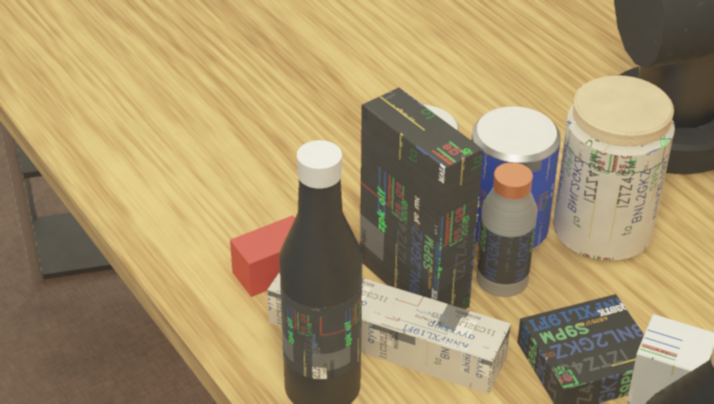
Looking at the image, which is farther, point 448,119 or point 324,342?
point 448,119

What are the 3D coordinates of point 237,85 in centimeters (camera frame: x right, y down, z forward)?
(-12.0, -11.7, 136.4)

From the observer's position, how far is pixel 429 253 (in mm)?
1069

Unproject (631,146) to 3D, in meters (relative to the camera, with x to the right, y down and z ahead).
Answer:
(0.219, -0.045, 1.088)

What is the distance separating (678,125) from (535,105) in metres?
0.150

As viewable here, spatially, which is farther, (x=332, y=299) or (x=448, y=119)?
(x=448, y=119)

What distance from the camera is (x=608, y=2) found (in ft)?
4.871

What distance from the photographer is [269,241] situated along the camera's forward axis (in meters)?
1.133

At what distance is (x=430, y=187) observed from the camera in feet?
3.373

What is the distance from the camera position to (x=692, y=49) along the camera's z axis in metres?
1.185

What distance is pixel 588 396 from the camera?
104.0 centimetres

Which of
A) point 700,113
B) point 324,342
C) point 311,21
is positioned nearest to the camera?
point 324,342

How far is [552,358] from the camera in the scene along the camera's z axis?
104.7cm

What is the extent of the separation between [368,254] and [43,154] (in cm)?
34.2

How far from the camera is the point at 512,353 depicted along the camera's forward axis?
1091 millimetres

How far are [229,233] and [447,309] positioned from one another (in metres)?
0.229

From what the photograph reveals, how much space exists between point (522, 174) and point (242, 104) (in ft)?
1.194

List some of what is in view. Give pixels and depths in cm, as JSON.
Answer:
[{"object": "bottle", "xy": [321, 287], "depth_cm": 95.4}]
